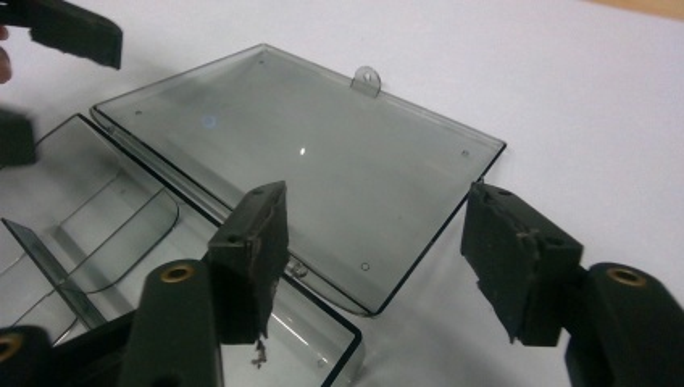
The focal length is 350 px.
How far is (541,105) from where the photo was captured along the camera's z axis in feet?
0.660

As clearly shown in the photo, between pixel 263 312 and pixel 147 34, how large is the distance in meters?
0.315

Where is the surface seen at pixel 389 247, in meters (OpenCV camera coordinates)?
(0.023, 0.026, 0.167)

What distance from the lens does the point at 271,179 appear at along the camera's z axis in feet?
0.647

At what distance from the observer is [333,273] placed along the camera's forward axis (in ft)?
0.537

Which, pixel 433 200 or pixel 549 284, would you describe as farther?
pixel 433 200

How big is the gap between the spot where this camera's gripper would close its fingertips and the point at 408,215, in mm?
67

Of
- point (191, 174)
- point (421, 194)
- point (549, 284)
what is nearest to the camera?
point (549, 284)

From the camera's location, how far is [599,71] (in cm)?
20.9

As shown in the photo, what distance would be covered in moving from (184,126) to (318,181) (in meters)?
0.105

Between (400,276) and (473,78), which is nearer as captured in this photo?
(400,276)

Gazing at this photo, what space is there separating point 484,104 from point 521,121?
0.077 ft

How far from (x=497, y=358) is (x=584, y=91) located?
162 millimetres

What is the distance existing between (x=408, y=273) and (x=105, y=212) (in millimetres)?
172

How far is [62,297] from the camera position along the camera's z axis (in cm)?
15.6

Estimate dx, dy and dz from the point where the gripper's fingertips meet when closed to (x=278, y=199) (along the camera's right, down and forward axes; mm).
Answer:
(-25, -5, -20)

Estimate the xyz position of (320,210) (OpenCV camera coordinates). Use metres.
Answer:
(-0.011, 0.009, 0.183)

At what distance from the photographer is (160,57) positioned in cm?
27.9

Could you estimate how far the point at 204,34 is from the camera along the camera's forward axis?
0.287 m

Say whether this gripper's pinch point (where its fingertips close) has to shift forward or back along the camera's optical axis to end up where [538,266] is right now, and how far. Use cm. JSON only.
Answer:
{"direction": "back", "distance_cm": 4.4}

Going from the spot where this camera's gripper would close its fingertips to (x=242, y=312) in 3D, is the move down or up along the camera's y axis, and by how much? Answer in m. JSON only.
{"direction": "down", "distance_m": 0.018}

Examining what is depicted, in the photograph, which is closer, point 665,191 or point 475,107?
point 665,191

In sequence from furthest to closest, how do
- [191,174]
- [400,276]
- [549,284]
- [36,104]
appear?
[36,104] → [191,174] → [400,276] → [549,284]

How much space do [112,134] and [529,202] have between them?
0.209 meters

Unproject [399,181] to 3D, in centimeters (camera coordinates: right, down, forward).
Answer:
(3.1, -0.6, 18.6)

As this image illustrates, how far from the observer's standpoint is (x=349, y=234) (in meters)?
0.174

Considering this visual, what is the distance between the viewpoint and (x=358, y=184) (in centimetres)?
18.8
